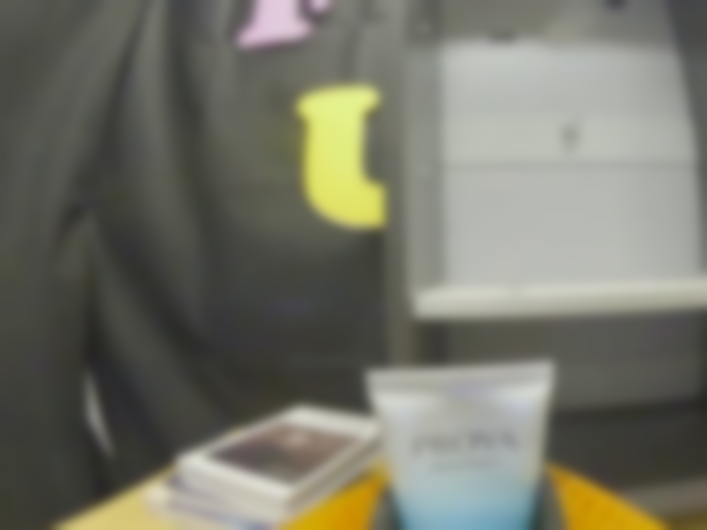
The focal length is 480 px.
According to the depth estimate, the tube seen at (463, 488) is 11.4 cm from the camera.
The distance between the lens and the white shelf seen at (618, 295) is 28.4 cm.
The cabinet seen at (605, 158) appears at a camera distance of 55.8 cm.
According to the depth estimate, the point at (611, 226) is 55.8 cm from the camera.
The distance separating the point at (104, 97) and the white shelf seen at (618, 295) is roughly 123.9 cm.
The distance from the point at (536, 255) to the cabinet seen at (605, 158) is 18.5 cm.
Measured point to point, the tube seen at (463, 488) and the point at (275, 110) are 100.3 cm apart.
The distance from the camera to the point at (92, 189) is 101.9 cm.
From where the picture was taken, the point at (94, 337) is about 99.4 cm away.
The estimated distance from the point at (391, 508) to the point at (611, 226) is 57.1 cm.
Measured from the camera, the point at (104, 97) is 102.5 cm away.
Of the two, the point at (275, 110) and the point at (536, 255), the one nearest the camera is the point at (536, 255).
